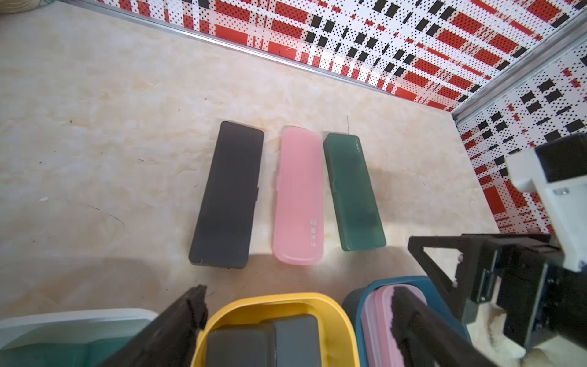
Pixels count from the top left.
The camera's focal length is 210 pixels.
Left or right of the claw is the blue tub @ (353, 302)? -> right
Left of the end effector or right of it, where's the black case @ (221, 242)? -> left
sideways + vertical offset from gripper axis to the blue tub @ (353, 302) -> right: 70 millimetres; down: 151 millimetres
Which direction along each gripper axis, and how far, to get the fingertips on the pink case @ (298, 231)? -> right: 3 millimetres; down: 105 millimetres; forward: 171 millimetres
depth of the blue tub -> 254 millimetres
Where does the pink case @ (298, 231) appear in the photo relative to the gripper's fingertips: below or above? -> above
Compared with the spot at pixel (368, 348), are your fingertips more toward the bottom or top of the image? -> top
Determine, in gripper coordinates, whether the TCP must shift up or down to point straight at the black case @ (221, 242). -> down
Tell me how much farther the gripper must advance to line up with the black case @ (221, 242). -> 129 millimetres
